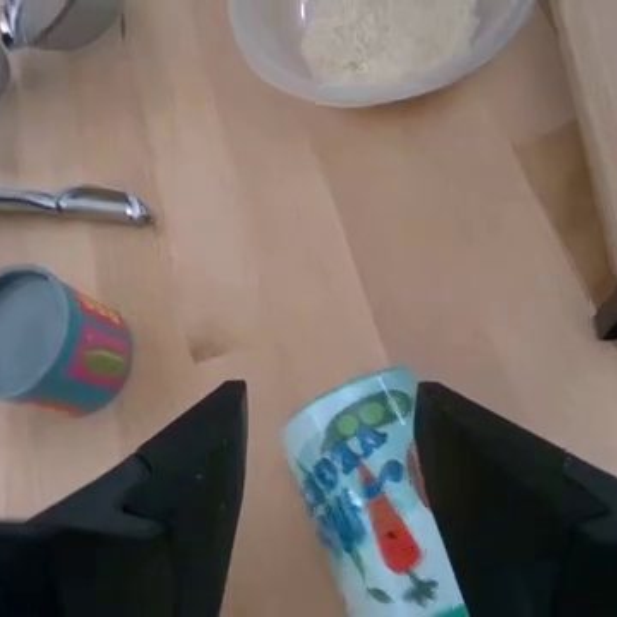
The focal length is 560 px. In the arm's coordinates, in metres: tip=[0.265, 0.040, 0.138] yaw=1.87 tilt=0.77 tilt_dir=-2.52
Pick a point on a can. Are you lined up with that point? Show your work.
Can: at (360, 484)
Going straight down, the gripper lands at: (395, 453)
Error right in the image ≈ -0.011 m
Error up in the image ≈ -0.010 m
Image right, in the arm's axes = (cos(yaw), sin(yaw)) = (cos(1.87), sin(1.87)) = (-0.295, 0.956)
Image up, in the arm's axes = (-sin(yaw), cos(yaw)) = (-0.956, -0.295)
Move = error right × image right + error up × image up = -0.011 × (-0.295, 0.956) + (-0.010) × (-0.956, -0.295) = (0.013, -0.008) m
Goal = tip + move = (0.265, 0.040) + (0.013, -0.008) = (0.278, 0.032) m
Length of the move = √(0.013² + (-0.008)²) = 0.015 m
Lined up (within 0.02 m)? 0.015 < 0.02, so yes
